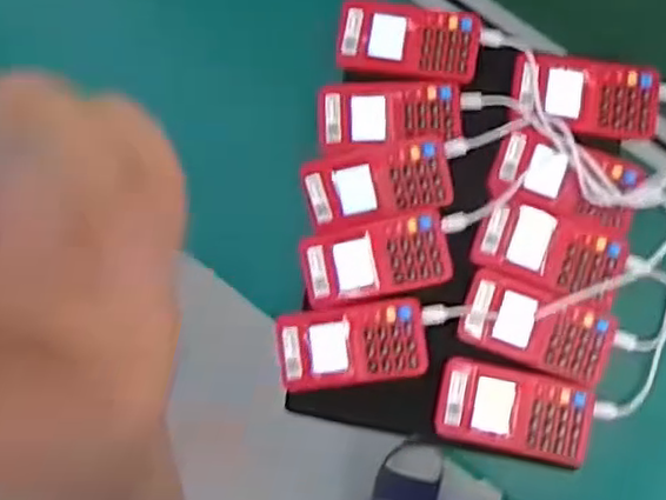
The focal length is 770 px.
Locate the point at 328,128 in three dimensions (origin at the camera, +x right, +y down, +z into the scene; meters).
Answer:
(-0.003, -0.103, 0.649)

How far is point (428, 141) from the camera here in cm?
63.6

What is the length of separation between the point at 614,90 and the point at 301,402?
1.226 feet

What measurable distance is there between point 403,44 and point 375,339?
25.7cm

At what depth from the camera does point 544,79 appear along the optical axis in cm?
64.0

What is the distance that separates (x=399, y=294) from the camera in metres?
0.632

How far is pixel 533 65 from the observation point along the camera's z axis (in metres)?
0.641

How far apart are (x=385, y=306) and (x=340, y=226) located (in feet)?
0.255

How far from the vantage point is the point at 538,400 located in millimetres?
620

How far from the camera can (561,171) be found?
63.5cm

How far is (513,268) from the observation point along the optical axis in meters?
0.629

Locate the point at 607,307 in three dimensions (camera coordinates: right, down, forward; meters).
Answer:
(0.224, 0.047, 0.622)

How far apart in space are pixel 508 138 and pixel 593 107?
0.076 m

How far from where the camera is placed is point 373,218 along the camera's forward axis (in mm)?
651

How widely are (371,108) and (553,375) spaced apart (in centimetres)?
26.7

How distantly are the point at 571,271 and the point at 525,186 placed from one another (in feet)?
0.259

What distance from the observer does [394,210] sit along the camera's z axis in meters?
0.643

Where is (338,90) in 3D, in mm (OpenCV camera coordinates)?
(5, -138, 654)
